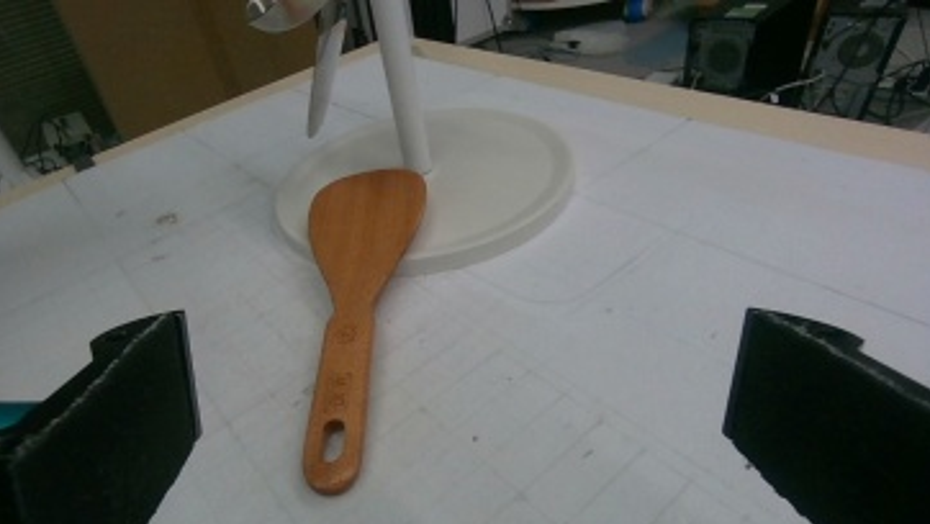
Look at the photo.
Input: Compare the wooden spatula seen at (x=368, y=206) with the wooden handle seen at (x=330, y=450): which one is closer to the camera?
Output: The wooden handle
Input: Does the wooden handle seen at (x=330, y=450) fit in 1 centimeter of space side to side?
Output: No
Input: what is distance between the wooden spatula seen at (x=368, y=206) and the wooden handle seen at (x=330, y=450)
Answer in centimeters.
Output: 16.5 centimeters
